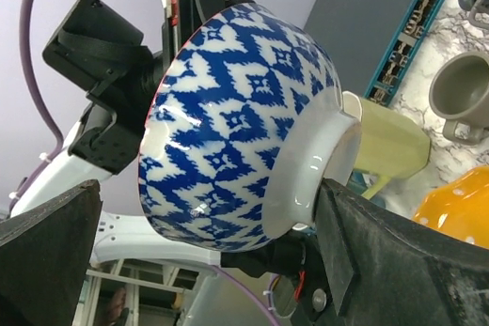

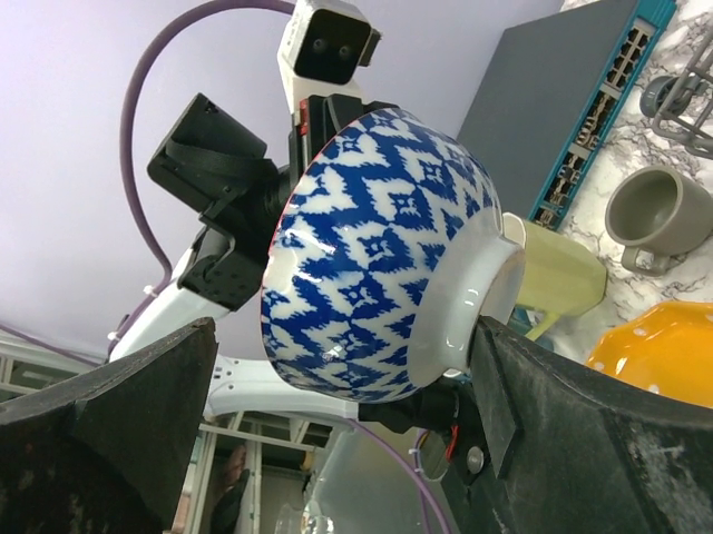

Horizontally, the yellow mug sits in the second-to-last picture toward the right.
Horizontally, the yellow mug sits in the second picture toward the right.
